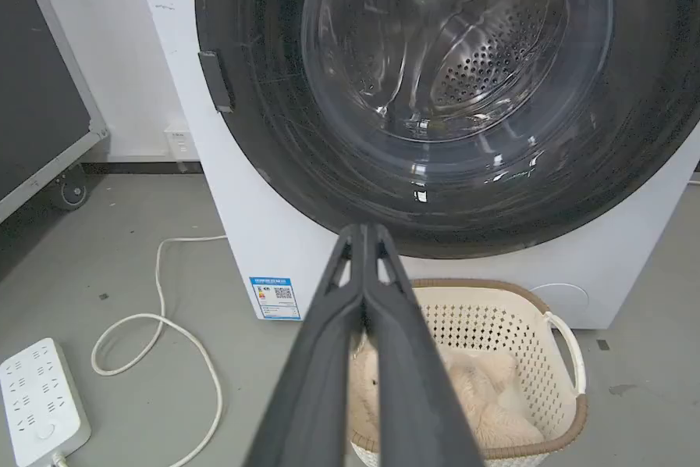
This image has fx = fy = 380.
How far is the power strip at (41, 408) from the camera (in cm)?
55.2
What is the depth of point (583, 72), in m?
0.403
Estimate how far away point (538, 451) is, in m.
0.403
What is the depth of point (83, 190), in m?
1.055
